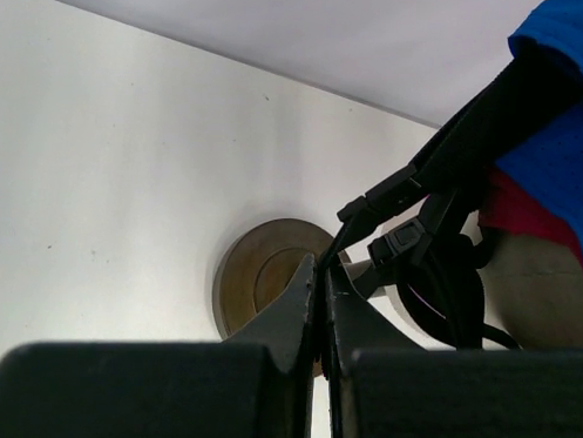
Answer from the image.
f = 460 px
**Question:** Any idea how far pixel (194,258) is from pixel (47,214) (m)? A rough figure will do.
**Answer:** 0.12 metres

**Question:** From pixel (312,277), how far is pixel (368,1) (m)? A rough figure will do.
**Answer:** 0.38 metres

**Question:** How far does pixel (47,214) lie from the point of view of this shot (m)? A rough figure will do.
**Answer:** 0.38 metres

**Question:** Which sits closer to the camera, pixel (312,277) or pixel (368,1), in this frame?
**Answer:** pixel (312,277)

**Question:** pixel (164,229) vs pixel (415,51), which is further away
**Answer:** pixel (415,51)

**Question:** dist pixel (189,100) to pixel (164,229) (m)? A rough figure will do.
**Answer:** 0.13 metres

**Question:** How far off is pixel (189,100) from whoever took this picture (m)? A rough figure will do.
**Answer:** 0.46 metres

